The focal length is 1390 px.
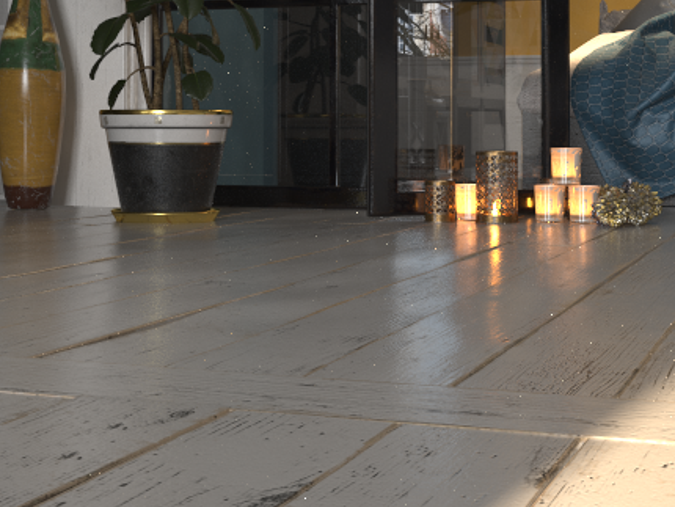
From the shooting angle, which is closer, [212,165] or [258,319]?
[258,319]

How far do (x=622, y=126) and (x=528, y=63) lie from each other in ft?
1.72

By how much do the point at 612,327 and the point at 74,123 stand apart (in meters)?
2.87

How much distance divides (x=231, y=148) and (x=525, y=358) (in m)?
2.88

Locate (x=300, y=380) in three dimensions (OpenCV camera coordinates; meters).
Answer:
(-0.04, 0.12, 1.40)

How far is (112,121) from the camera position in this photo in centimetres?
359

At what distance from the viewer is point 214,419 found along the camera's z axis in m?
1.23

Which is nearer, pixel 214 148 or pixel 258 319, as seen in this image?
pixel 258 319

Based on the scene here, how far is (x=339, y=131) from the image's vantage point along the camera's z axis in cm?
422

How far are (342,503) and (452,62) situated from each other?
2942mm

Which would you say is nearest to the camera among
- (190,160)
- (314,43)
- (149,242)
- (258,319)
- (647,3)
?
(258,319)

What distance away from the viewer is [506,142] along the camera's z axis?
154 inches

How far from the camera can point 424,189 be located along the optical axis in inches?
145

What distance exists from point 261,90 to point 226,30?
224mm

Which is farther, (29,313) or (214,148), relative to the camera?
(214,148)

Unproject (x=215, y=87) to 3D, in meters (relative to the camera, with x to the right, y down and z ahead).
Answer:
(-0.38, -0.52, 4.35)

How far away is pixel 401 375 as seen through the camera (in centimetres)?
143

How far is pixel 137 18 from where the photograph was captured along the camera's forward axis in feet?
12.5

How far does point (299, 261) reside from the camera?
2628 mm

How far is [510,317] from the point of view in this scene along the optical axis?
187cm

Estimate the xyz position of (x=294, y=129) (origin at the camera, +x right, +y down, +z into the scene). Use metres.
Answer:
(-0.13, -0.38, 4.27)

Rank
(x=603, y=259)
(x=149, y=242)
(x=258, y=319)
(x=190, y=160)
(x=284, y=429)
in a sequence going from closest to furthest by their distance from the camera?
(x=284, y=429), (x=258, y=319), (x=603, y=259), (x=149, y=242), (x=190, y=160)

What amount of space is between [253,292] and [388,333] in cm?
46
